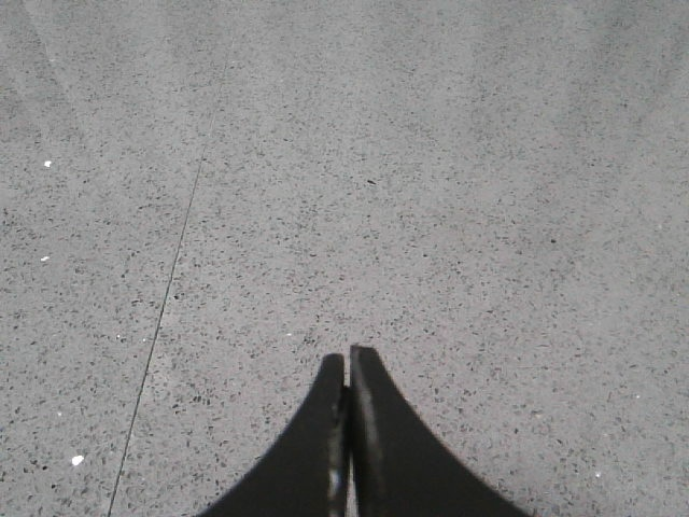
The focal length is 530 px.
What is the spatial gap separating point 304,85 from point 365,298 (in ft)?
0.75

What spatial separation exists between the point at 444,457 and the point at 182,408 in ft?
0.72

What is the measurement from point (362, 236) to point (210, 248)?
97 millimetres

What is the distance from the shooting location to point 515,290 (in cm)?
31.7

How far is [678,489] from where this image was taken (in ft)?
0.80

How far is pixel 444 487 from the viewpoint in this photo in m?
0.07

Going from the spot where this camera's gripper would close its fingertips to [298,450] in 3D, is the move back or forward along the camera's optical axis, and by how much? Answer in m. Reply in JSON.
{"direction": "back", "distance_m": 0.040}

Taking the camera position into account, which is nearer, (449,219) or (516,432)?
(516,432)

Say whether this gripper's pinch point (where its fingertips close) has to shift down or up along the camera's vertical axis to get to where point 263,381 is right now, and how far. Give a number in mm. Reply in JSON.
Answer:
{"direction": "down", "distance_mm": 39}

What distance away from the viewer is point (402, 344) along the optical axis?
29.2 centimetres

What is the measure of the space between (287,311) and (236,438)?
0.248 feet

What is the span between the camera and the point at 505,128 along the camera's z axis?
41.9 centimetres

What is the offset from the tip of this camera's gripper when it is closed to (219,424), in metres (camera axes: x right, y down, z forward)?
(-0.063, 0.056, 0.145)

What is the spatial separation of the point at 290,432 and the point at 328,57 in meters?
0.45

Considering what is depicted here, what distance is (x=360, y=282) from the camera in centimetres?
31.9

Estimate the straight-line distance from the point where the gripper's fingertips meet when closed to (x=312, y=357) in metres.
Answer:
0.17

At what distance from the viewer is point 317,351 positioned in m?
0.29

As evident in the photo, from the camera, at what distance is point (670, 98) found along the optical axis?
1.471ft

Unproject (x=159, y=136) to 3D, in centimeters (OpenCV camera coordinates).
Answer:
(-13.9, -8.4, 40.8)

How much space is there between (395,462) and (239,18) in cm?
53.8

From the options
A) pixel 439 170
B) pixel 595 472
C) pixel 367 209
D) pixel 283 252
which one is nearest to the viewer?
pixel 595 472

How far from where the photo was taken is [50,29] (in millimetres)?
514

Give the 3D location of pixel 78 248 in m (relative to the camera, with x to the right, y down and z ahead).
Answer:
(-0.165, 0.001, 0.334)

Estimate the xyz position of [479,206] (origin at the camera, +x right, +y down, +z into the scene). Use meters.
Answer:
(0.095, -0.027, 0.363)

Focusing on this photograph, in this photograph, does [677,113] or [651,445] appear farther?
[677,113]

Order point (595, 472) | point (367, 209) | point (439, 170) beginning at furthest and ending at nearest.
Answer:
point (439, 170), point (367, 209), point (595, 472)

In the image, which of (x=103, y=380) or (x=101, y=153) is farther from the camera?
(x=101, y=153)
